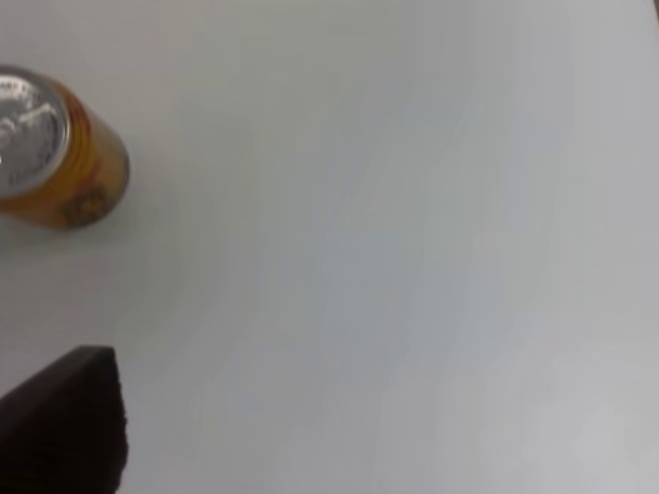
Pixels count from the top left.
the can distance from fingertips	266 millimeters
